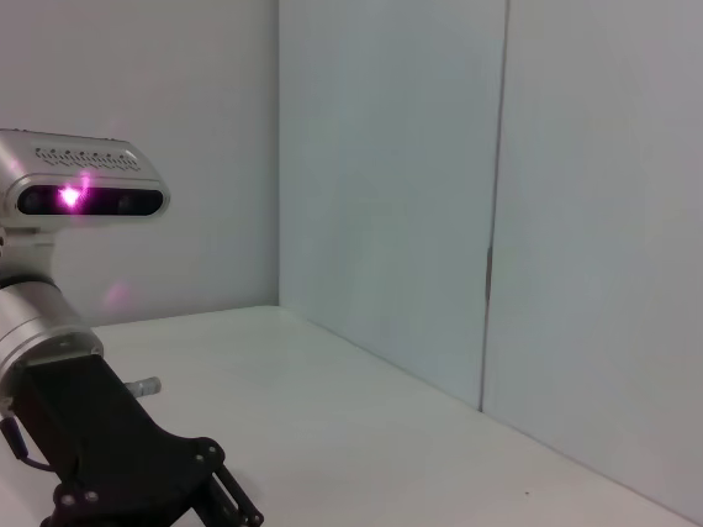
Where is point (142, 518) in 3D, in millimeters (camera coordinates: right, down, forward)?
(-92, 112, 331)

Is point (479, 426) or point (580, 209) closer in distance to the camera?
point (580, 209)

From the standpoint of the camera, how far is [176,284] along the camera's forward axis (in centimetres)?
93.3

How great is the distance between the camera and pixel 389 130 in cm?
74.9

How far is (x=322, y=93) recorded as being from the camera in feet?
2.773

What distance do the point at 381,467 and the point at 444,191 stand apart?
0.254m

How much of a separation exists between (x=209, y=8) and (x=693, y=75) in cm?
57.0

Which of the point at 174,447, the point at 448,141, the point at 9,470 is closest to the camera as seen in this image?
the point at 174,447

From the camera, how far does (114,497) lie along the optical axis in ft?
1.068

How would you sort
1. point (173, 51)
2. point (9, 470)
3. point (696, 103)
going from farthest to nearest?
point (173, 51), point (9, 470), point (696, 103)

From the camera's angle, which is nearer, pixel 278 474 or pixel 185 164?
pixel 278 474

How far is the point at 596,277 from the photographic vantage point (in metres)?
0.555

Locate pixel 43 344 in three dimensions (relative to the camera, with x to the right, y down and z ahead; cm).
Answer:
(-15.5, 4.1, 38.0)

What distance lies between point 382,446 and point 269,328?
0.315 m

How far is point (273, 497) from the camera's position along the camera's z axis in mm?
546

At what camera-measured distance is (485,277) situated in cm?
65.6

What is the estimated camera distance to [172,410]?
684 millimetres

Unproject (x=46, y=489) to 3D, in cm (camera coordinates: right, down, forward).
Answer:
(-22.0, 16.3, 54.5)

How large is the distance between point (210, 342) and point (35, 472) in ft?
1.001

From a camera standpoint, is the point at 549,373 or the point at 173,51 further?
the point at 173,51

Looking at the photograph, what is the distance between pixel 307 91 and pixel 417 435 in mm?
430

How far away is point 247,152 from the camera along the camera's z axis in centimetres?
93.3

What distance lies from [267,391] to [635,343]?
0.351 meters
